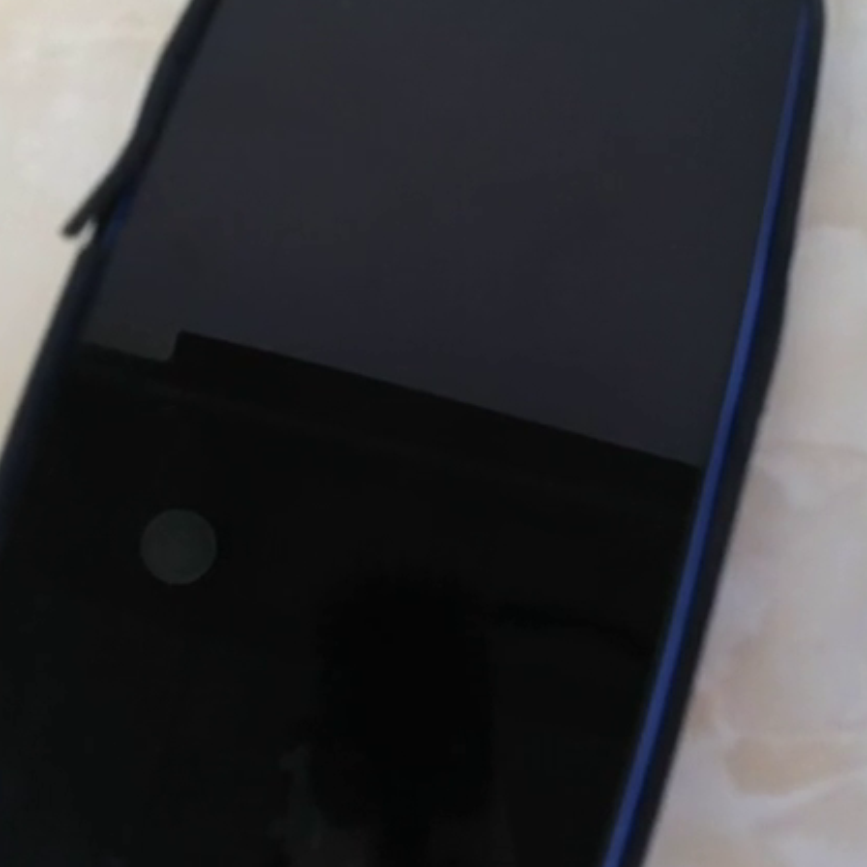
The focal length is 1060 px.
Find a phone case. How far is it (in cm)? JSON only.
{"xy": [98, 218], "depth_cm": 11.6}
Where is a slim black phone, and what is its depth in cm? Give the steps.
Location: (330, 613)
Edge pixels: (49, 341), (731, 514)
Span in the image = √((731 - 49)² + (514 - 341)²) = 704 px
True span ≈ 7.7 cm
Depth = focal length · true span / span in the image = 1060 · 7.7 / 704 = 11.6 cm
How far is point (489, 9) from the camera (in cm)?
12.1
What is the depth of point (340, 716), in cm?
10.5
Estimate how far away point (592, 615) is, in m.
0.108
